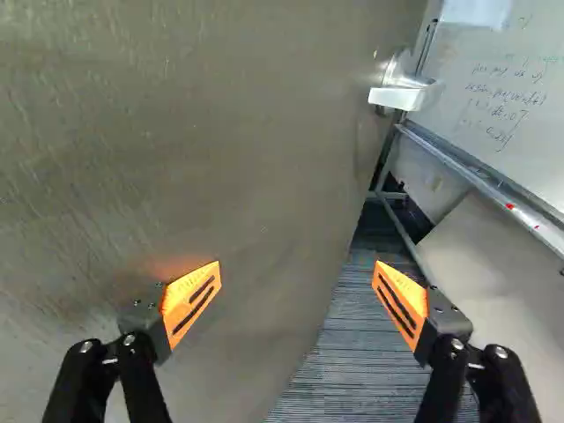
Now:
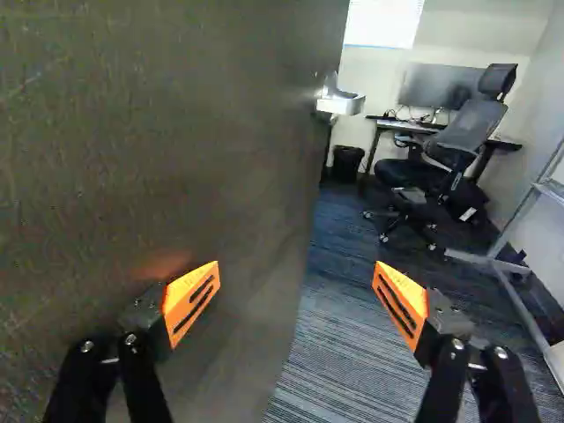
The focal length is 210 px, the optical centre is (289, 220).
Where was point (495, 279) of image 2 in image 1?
[381, 206]
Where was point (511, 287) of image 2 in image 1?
[391, 210]
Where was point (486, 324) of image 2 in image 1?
[374, 239]
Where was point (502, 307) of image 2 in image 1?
[387, 225]
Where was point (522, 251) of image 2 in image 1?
[401, 181]
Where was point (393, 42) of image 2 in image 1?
out of view
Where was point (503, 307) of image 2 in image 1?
[387, 225]
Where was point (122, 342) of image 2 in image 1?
on the gripper
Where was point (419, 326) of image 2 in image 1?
on the gripper
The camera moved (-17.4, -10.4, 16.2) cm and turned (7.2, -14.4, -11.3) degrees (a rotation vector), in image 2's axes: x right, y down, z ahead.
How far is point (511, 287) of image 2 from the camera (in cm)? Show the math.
Match in image 1: (391, 210)
Lens distortion: too large to triangulate
Depth ≈ 124.1 cm
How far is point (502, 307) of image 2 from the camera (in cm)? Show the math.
Match in image 1: (387, 225)
Lens distortion: too large to triangulate
Depth ≈ 123.3 cm
